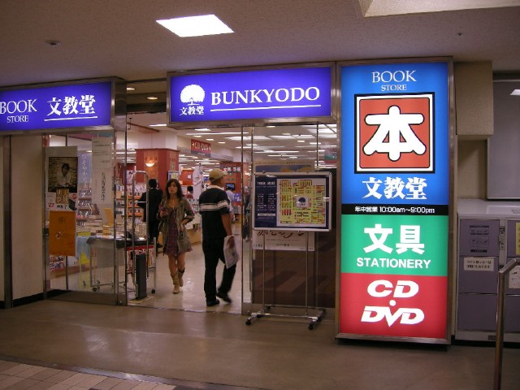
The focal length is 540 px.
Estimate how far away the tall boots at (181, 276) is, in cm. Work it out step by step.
Edge pixels: (183, 269), (181, 287)
Actual size ≈ 27.0 cm
Size in the image = √((183 − 181)² + (287 − 269)²) = 18 px
Distance = focal length × actual size ÷ size in the image = 540 × 27.0 ÷ 18 = 810.0 cm
